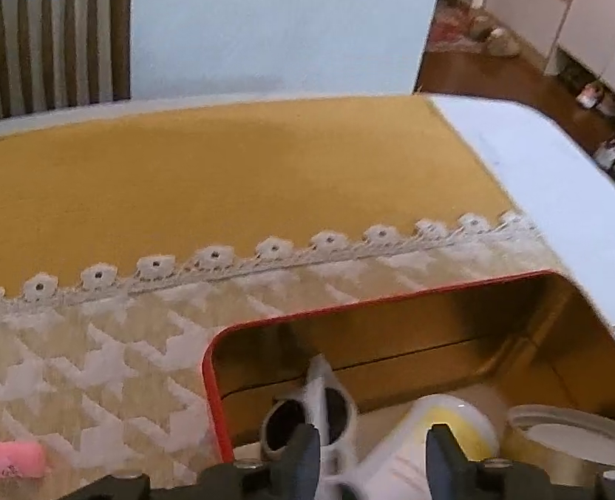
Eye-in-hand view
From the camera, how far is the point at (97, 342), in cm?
Close to 27.7 centimeters.

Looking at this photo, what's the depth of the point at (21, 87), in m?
The camera is 0.975 meters from the point at (21, 87).

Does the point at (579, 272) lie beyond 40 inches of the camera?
No

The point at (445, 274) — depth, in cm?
Around 33.7 centimeters.

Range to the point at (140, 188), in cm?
Its depth is about 36.4 centimeters.

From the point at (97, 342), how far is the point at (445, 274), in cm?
About 21.0 centimeters.

